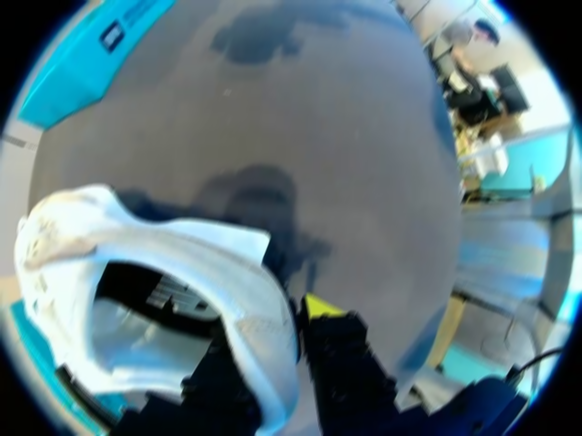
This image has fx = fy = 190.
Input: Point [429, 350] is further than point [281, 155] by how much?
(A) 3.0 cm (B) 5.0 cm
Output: B
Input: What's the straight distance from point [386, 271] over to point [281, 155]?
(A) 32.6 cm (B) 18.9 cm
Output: B
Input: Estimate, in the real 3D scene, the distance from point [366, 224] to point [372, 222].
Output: 1.0 cm
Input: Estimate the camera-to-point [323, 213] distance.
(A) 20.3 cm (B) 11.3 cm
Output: A
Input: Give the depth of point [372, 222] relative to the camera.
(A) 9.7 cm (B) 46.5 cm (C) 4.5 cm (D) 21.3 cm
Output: D
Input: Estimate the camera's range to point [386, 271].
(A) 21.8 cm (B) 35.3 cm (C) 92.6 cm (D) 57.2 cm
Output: A
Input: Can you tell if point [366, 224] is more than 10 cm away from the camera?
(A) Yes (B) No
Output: A
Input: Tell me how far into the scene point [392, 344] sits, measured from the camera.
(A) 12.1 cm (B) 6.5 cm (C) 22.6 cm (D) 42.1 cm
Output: C
